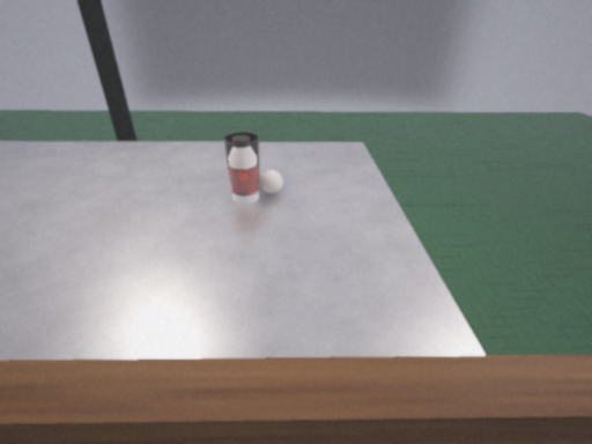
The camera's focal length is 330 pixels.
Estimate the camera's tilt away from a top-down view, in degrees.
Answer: around 58°
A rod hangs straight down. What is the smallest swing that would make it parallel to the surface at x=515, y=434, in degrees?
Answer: around 0°
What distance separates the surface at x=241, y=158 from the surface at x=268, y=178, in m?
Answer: around 0.07m
